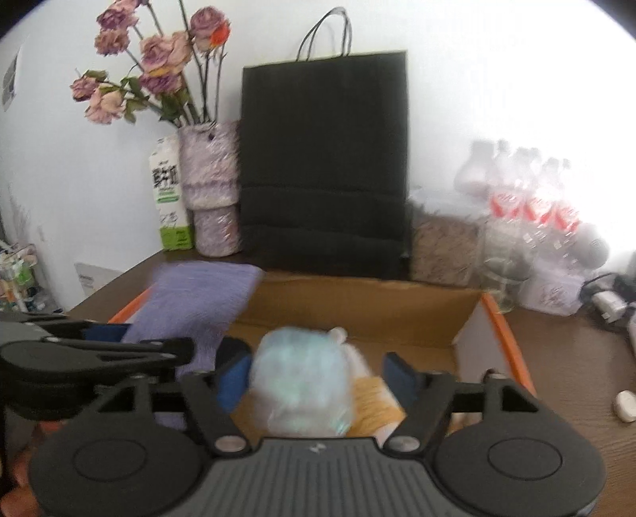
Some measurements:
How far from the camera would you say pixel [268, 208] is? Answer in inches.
It's 17 in away.
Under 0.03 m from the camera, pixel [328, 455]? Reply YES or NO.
NO
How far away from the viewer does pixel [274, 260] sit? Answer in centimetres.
Roughly 48 cm from the viewpoint.
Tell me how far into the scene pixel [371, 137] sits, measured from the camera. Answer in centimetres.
Close to 34 cm.
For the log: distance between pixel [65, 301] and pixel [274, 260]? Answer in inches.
The distance is about 57 in.
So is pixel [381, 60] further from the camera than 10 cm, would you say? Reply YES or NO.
YES
